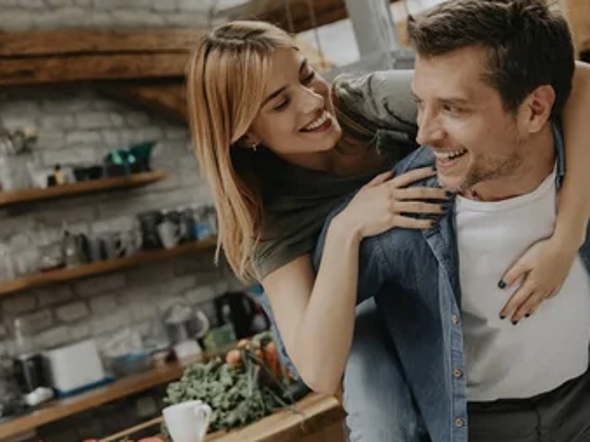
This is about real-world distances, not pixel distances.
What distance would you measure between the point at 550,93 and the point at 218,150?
59 cm

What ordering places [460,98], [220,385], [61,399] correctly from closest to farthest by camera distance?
[460,98] → [220,385] → [61,399]

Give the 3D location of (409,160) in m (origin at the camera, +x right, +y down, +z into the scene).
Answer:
(0.21, -0.11, 1.67)

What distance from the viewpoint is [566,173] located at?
159 cm

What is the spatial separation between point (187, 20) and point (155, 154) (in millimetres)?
1004

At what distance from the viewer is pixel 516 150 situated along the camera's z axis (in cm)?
154

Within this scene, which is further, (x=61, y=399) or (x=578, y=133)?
(x=61, y=399)

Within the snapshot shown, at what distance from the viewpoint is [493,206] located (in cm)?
158

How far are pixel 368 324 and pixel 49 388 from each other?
338cm

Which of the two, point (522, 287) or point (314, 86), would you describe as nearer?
point (522, 287)

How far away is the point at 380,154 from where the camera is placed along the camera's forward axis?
186cm

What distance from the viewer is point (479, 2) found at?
149 centimetres

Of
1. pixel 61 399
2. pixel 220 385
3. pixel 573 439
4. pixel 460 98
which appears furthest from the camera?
pixel 61 399

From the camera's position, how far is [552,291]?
1589 millimetres

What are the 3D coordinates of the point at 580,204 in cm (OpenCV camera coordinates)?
(49, -3, 158)

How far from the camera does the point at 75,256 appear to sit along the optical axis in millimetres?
5134

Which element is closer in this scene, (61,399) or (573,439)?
(573,439)

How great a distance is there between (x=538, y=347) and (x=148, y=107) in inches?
179

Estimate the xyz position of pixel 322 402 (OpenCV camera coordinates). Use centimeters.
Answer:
(8, 54, 270)

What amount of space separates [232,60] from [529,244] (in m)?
0.63

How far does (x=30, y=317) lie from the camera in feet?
16.8

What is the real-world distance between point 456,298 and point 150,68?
4.32m

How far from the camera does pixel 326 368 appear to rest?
1557 millimetres
